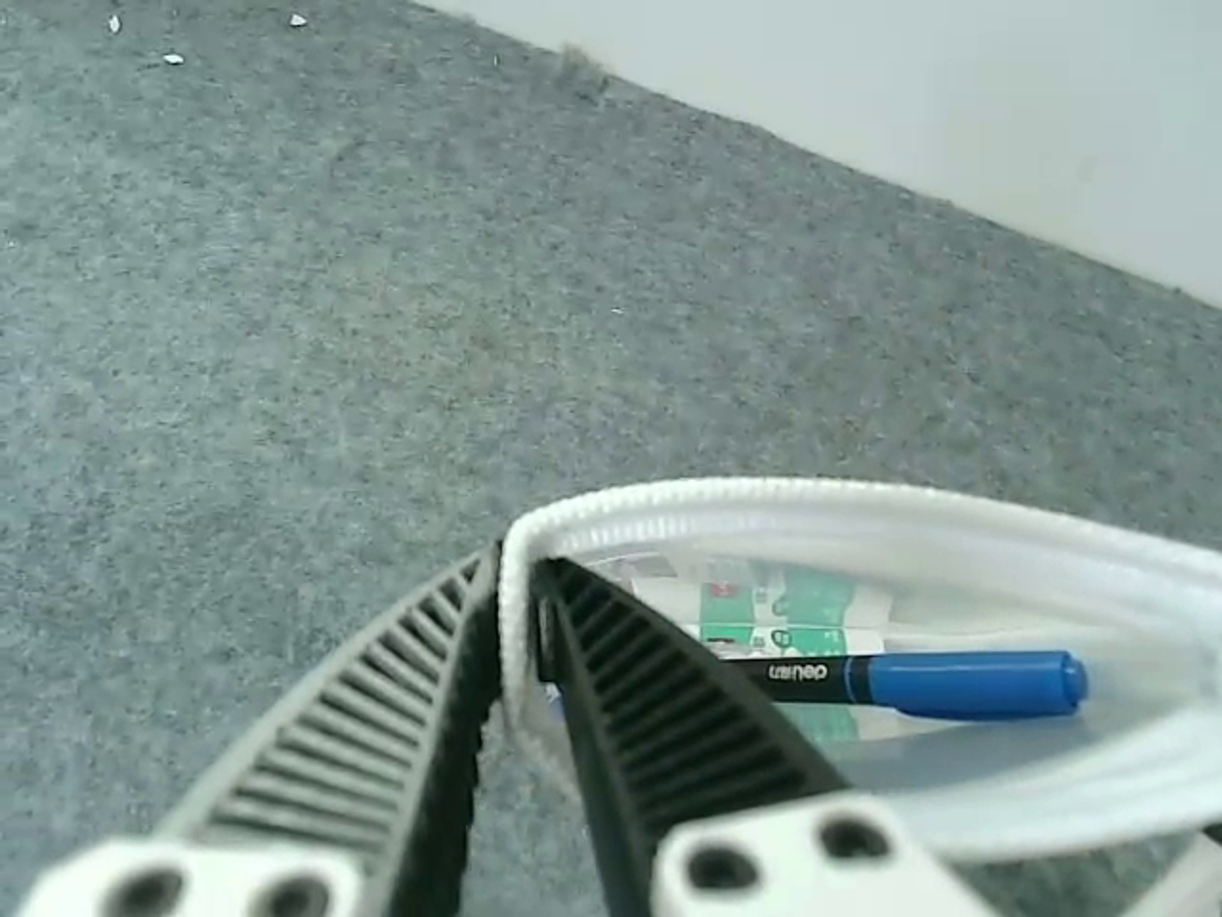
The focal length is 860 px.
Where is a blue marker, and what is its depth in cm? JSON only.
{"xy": [1041, 682], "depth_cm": 15.3}
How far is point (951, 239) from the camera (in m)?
0.390
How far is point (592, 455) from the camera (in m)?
0.325
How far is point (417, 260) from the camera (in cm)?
35.8
